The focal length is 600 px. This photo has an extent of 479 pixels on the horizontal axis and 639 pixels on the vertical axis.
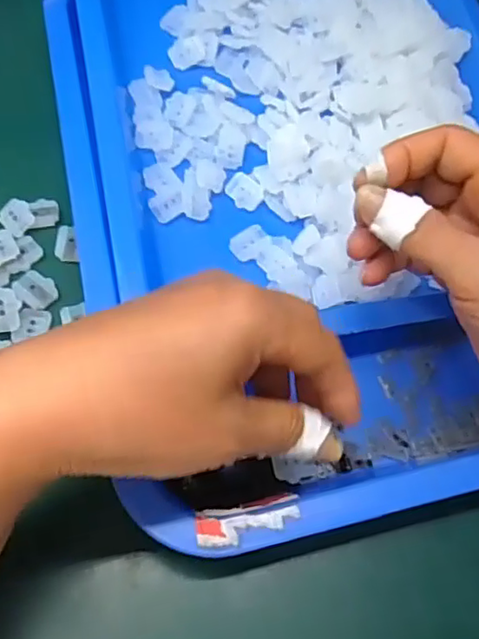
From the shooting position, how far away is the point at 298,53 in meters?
0.381

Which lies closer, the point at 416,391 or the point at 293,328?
the point at 293,328

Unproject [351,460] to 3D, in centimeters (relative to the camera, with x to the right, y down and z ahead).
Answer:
(5.5, 6.9, 29.4)

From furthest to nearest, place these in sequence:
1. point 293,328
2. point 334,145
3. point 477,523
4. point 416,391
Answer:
point 334,145
point 416,391
point 477,523
point 293,328

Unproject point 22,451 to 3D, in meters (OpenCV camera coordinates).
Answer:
(-0.064, 0.039, 0.179)

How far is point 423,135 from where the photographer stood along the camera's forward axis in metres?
0.244

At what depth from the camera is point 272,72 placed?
377 millimetres

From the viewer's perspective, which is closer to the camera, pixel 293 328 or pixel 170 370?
pixel 170 370

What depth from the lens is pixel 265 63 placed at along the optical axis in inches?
14.92

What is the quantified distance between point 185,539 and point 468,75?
1.095 feet

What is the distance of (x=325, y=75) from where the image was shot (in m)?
0.373

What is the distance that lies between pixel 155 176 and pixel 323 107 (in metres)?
0.113

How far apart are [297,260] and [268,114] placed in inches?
3.96

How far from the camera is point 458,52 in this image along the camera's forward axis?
1.271ft

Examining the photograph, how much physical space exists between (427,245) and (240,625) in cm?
17.7

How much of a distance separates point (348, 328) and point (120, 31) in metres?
0.245

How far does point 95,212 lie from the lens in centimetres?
30.7

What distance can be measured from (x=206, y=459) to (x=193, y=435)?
0.037ft

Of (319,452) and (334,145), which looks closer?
(319,452)

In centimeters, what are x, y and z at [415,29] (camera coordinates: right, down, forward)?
(11.4, -18.8, 37.9)

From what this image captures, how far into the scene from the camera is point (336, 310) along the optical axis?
0.320 meters

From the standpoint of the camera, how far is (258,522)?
0.804 feet

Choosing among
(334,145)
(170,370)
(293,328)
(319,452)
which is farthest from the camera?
(334,145)
